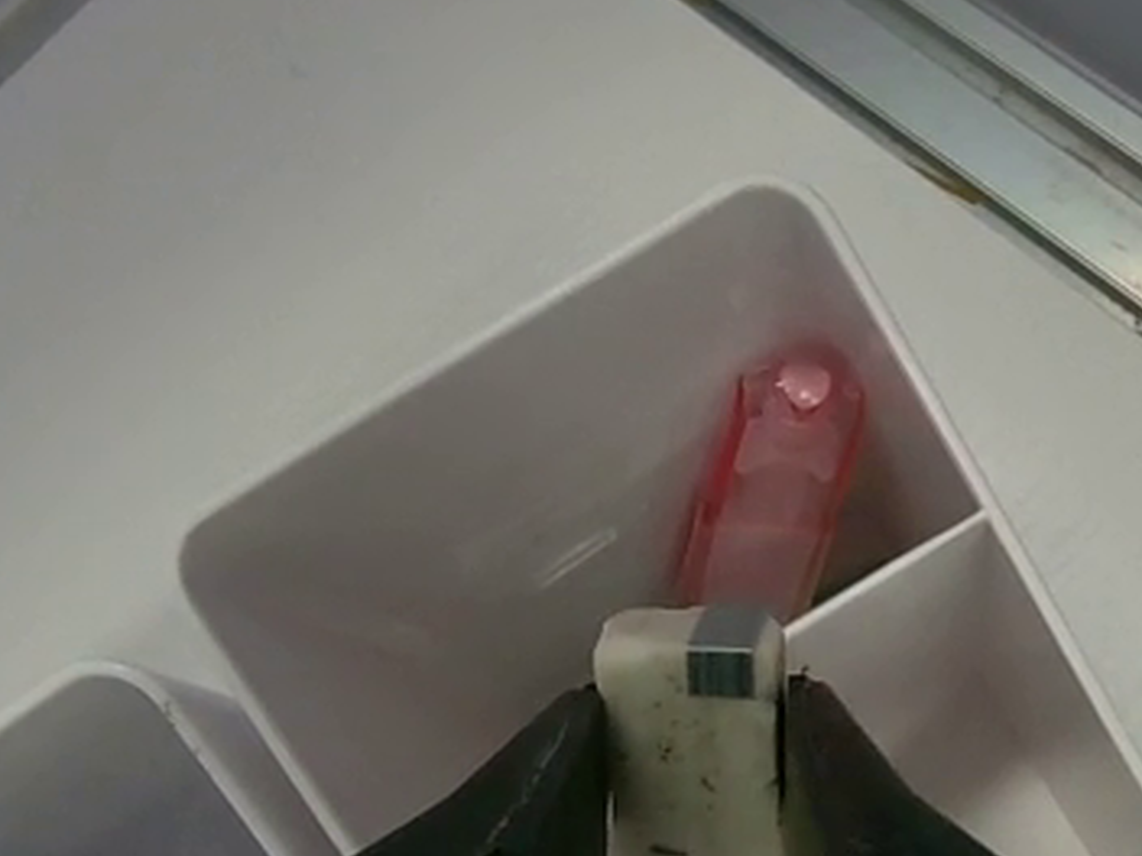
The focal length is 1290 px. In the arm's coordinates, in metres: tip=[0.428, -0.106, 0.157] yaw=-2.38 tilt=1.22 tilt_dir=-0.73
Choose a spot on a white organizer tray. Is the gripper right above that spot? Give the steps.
White organizer tray: pixel (403, 591)
Where the gripper would land: (694, 719)
Offset right in the image ≈ -0.052 m
Offset up in the image ≈ 0.027 m
Image right, in the arm's axes = (cos(yaw), sin(yaw)) = (cos(-2.38), sin(-2.38)) = (-0.724, -0.690)
Image up, in the arm's axes = (-sin(yaw), cos(yaw)) = (0.690, -0.724)
Move = offset right × image right + offset up × image up = -0.052 × (-0.724, -0.690) + 0.027 × (0.690, -0.724) = (0.056, 0.016) m
New position = tip + move = (0.428, -0.106) + (0.056, 0.016) = (0.484, -0.090) m
Distance to move = √(0.056² + 0.016²) = 0.058 m
Lined up (within 0.02 m)? 0.058 ≥ 0.02, so no
